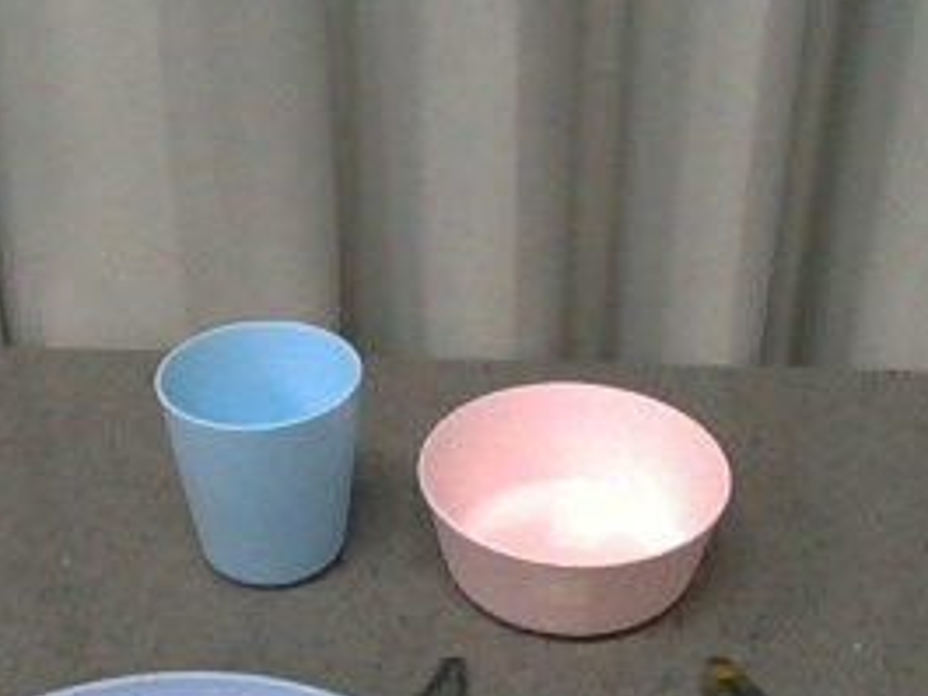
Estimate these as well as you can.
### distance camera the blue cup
Approximately 22.6 in

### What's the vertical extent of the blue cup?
Approximately 3.2 in

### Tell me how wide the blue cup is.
Approximately 2.6 in

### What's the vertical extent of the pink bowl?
Approximately 1.8 in

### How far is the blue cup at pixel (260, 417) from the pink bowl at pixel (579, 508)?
Approximately 5.5 in

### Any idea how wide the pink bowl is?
Approximately 4.5 in

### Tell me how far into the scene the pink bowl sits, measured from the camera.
Approximately 23.2 in

